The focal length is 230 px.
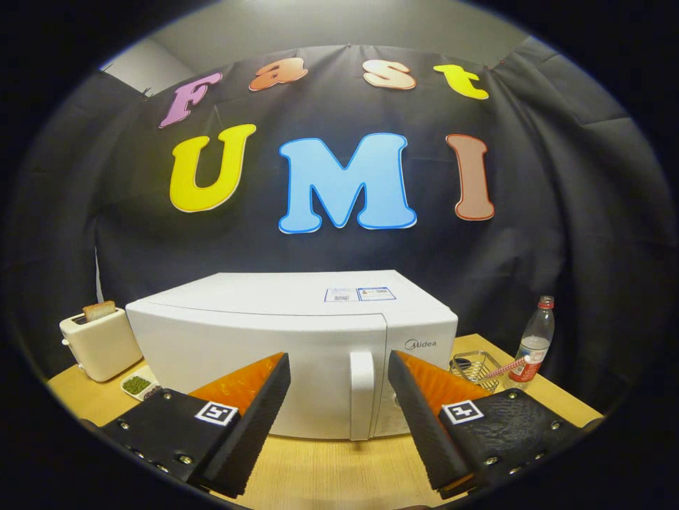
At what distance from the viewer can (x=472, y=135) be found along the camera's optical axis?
1.784 feet

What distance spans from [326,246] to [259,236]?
0.575 ft

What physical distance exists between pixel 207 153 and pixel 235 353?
2.239 feet

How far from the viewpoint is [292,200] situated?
0.56m

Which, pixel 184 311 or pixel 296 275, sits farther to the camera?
pixel 296 275

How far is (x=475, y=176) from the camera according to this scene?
21.58 inches

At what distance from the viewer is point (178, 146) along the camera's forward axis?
0.57 meters

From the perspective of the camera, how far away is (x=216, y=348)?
194 millimetres

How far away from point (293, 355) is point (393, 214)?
1.499 feet

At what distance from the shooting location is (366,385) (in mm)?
165

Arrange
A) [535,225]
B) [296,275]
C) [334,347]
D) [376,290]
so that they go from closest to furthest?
[334,347], [376,290], [296,275], [535,225]

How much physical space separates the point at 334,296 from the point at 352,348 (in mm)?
108

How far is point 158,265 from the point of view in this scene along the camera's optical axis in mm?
581

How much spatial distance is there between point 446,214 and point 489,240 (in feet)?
0.53

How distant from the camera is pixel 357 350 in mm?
193

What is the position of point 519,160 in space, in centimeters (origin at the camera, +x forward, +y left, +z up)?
(54.0, -60.4, 37.7)

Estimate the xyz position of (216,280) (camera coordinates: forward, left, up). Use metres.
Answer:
(0.404, 0.241, -0.055)

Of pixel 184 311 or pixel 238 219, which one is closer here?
pixel 184 311

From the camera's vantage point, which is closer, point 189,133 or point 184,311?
point 184,311

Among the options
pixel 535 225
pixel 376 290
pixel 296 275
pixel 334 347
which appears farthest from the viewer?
pixel 535 225

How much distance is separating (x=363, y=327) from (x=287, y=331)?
0.224ft

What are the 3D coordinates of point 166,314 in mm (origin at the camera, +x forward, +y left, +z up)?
(196, 192, -73)

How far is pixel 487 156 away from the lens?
21.43 inches
